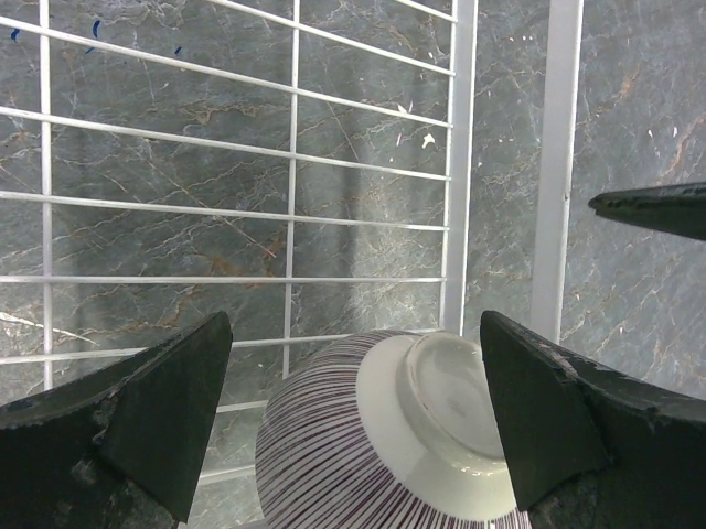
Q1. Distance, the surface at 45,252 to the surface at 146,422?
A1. 0.123 meters

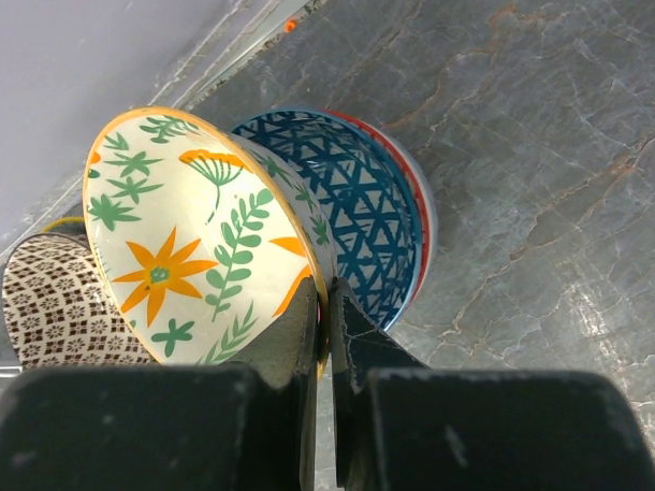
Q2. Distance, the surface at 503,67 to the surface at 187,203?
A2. 0.180 meters

